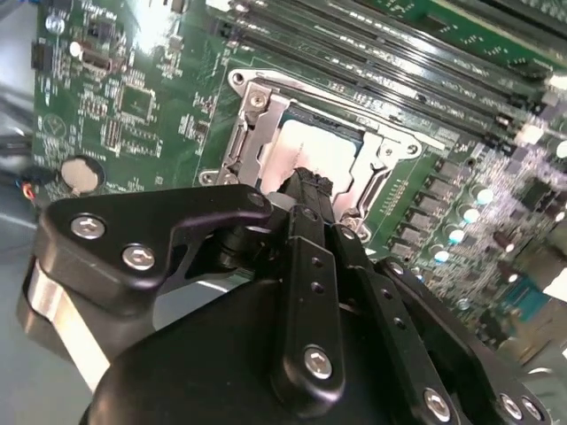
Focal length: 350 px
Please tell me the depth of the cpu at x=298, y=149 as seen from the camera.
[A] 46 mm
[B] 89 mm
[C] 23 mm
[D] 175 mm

D

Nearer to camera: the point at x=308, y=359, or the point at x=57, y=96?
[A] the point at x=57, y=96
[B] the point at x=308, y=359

B

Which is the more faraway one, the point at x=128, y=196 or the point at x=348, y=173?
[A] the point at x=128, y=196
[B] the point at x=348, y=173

B

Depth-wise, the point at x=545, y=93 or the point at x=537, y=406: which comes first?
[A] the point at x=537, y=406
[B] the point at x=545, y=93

A

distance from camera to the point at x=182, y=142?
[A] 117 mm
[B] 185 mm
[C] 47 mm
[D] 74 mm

B

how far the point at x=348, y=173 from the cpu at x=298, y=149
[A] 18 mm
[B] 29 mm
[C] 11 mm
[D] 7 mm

B

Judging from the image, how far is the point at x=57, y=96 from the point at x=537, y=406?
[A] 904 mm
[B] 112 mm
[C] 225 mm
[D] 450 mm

C

